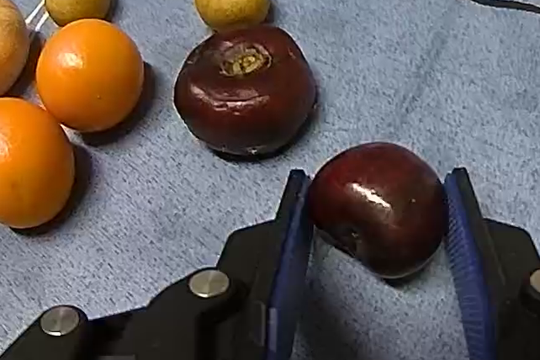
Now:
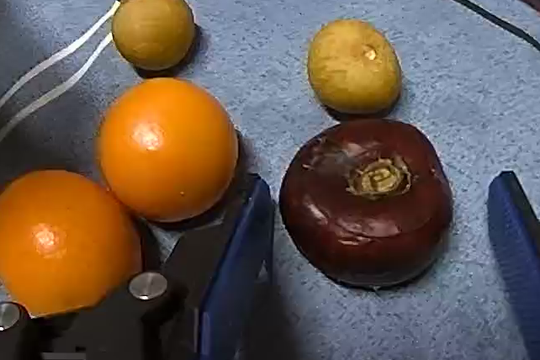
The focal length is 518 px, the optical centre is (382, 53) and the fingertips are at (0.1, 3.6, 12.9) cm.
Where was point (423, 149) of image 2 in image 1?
[284, 40]
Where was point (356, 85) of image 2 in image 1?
[228, 3]
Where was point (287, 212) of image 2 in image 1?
[179, 102]
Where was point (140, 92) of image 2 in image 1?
[63, 32]
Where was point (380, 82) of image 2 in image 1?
out of view
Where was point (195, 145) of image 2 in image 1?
[107, 62]
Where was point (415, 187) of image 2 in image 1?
[275, 66]
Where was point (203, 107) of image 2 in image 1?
[114, 35]
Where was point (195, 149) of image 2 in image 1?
[108, 64]
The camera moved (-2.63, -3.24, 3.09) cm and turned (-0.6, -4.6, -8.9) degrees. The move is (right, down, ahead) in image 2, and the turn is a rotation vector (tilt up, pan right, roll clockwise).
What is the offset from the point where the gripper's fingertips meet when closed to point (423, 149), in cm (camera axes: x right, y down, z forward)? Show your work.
Match in image 1: (284, 40)
Lens distortion: small
With the camera's turn undone = (284, 40) rotated by (0.6, 4.6, 8.9) degrees = (330, 23)
Disparity in y = 23 - 149 = -126 px
Pixels from centre = 23 - 53 = -30 px
Depth = (focal length × move down - pixels from centre × move ahead) / disparity = (518 × (-3.24) - (-30) × 3.09) / (-126) = (-1678.32 - (-92.7)) / (-126) = -1585.62 / (-126) = 12.6 cm
Right of the camera = (x - centre x) × depth / focal length = (423 - 382) × 12.6 / 518 = 1.0 cm
Down from the camera = (y - centre y) × depth / focal length = (149 - 53) × 12.6 / 518 = 2.3 cm
From the fingertips = (right, down, depth) - fingertips = (1.0, 2.3, 12.6) - (0.1, 3.6, 12.9) = (0.9, -1.3, -0.3) cm
Is that point where the fingertips would close? maybe
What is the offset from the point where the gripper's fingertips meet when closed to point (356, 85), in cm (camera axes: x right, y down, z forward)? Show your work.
Match in image 1: (228, 3)
Lens distortion: small
With the camera's turn undone = (228, 3) rotated by (0.6, 4.6, 8.9) degrees = (282, -21)
Disparity in y = -21 - 85 = -106 px
Pixels from centre = -21 - 53 = -74 px
Depth = (focal length × move down - pixels from centre × move ahead) / disparity = (518 × (-3.24) - (-74) × 3.09) / (-106) = (-1678.32 - (-228.66)) / (-106) = -1449.66 / (-106) = 13.7 cm
Right of the camera = (x - centre x) × depth / focal length = (356 - 382) × 13.7 / 518 = -0.7 cm
Down from the camera = (y - centre y) × depth / focal length = (85 - 53) × 13.7 / 518 = 0.8 cm
From the fingertips = (right, down, depth) - fingertips = (-0.7, 0.8, 13.7) - (0.1, 3.6, 12.9) = (-0.8, -2.8, 0.8) cm
Is that point where the fingertips would close? no
